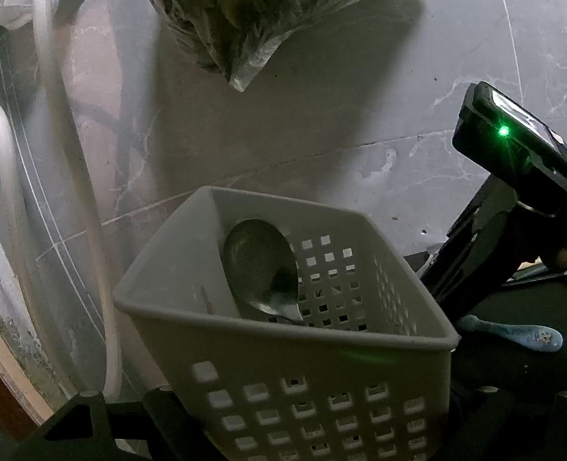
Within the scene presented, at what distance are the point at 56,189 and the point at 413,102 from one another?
438 millimetres

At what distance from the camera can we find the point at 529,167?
0.480 feet

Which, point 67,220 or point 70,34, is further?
point 67,220

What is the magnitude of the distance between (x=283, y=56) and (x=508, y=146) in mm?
273

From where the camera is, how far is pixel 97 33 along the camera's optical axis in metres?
0.345

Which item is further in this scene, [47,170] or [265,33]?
[47,170]

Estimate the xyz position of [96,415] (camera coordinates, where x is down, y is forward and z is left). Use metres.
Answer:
(0.044, 0.076, 0.049)

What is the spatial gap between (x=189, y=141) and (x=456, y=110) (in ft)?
0.981

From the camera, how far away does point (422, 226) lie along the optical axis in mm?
421

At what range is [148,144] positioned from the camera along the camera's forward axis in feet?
1.288

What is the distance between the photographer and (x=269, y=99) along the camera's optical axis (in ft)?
1.239

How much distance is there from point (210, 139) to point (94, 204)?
0.488 feet

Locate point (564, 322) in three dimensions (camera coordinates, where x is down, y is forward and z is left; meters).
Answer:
(0.071, 0.239, -0.236)

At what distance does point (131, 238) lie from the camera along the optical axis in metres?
0.430

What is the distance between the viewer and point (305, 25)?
274mm

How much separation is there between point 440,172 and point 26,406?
0.582 metres

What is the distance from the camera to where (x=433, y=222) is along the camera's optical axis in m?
0.419

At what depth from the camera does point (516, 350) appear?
23.3 cm

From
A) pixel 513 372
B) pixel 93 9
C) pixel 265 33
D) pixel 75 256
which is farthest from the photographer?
pixel 75 256

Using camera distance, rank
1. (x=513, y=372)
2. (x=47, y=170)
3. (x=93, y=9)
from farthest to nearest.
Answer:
(x=47, y=170)
(x=93, y=9)
(x=513, y=372)

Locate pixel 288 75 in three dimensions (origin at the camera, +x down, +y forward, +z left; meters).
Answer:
(-0.165, 0.369, -0.002)

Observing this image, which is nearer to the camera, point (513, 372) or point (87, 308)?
point (513, 372)

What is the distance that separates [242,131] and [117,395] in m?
0.312
